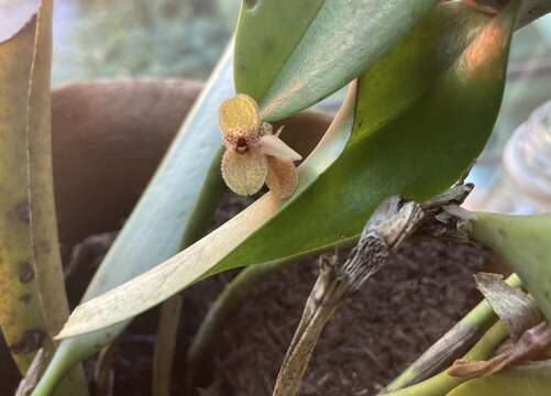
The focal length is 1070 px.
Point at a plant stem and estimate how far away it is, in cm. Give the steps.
Pixel: (450, 343)
Edge pixels: (385, 391), (520, 283)
Apparent span = √((520 - 385)² + (391 - 283)²) = 173 px
Actual span ≈ 2.6 cm
Depth = focal length × actual span / apparent span = 1070 × 2.6 / 173 = 16.1 cm
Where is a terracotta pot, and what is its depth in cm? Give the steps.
Pixel: (124, 145)
Edge pixels: (54, 169), (324, 114)
Apparent span = √((324 - 54)² + (169 - 114)²) = 276 px
Actual span ≈ 6.1 cm
Depth = focal length × actual span / apparent span = 1070 × 6.1 / 276 = 23.6 cm
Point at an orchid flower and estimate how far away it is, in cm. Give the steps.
Pixel: (254, 151)
Edge pixels: (227, 99), (280, 198)
Apparent span = √((280 - 227)² + (198 - 99)²) = 112 px
Actual span ≈ 1.5 cm
Depth = focal length × actual span / apparent span = 1070 × 1.5 / 112 = 14.3 cm
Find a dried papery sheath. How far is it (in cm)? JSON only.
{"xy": [509, 304], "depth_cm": 14.0}
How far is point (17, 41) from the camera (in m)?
0.176
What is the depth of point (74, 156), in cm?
23.7
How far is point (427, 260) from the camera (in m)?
0.231
